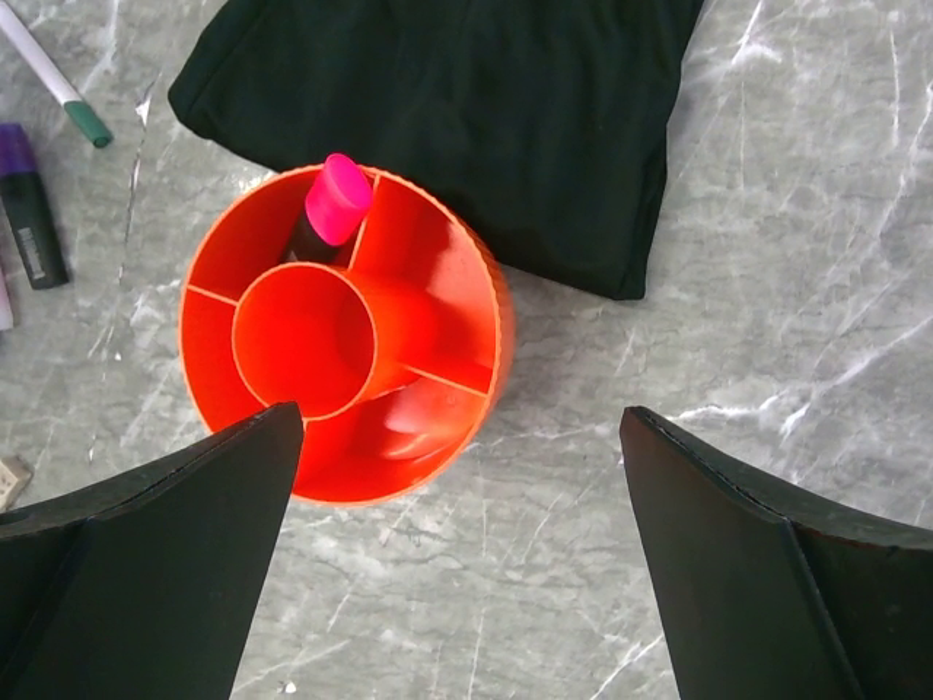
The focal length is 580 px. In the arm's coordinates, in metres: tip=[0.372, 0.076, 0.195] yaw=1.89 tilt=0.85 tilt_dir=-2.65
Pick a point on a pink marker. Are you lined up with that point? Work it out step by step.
Pink marker: at (338, 200)
Going straight down, the gripper lands at: (531, 365)
Offset right in the image ≈ -0.065 m
Offset up in the image ≈ 0.073 m
Image right, in the arm's axes = (cos(yaw), sin(yaw)) = (cos(1.89), sin(1.89)) = (-0.314, 0.949)
Image up, in the arm's axes = (-sin(yaw), cos(yaw)) = (-0.949, -0.314)
Move = offset right × image right + offset up × image up = -0.065 × (-0.314, 0.949) + 0.073 × (-0.949, -0.314) = (-0.049, -0.085) m
Goal = tip + move = (0.372, 0.076) + (-0.049, -0.085) = (0.323, -0.009) m
Distance to move = √((-0.049)² + (-0.085)²) = 0.098 m
Lined up (within 0.02 m)? 0.098 ≥ 0.02, so no
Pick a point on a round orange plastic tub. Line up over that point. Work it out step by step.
Round orange plastic tub: at (389, 341)
Going straight down, the gripper lands at: (531, 365)
Offset right in the image ≈ -0.046 m
Offset up in the image ≈ 0.017 m
Image right, in the arm's axes = (cos(yaw), sin(yaw)) = (cos(1.89), sin(1.89)) = (-0.314, 0.949)
Image up, in the arm's axes = (-sin(yaw), cos(yaw)) = (-0.949, -0.314)
Move = offset right × image right + offset up × image up = -0.046 × (-0.314, 0.949) + 0.017 × (-0.949, -0.314) = (-0.002, -0.049) m
Goal = tip + move = (0.372, 0.076) + (-0.002, -0.049) = (0.370, 0.027) m
Distance to move = √((-0.002)² + (-0.049)²) = 0.049 m
Lined up to begin with (within 0.02 m)? 0.049 ≥ 0.02, so no
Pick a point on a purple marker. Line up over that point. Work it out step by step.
Purple marker: at (24, 197)
Going straight down, the gripper lands at: (531, 365)
Offset right in the image ≈ -0.323 m
Offset up in the image ≈ 0.105 m
Image right, in the arm's axes = (cos(yaw), sin(yaw)) = (cos(1.89), sin(1.89)) = (-0.314, 0.949)
Image up, in the arm's axes = (-sin(yaw), cos(yaw)) = (-0.949, -0.314)
Move = offset right × image right + offset up × image up = -0.323 × (-0.314, 0.949) + 0.105 × (-0.949, -0.314) = (0.002, -0.339) m
Goal = tip + move = (0.372, 0.076) + (0.002, -0.339) = (0.374, -0.263) m
Distance to move = √(0.002² + (-0.339)²) = 0.339 m
Lined up to begin with (within 0.02 m)? 0.339 ≥ 0.02, so no
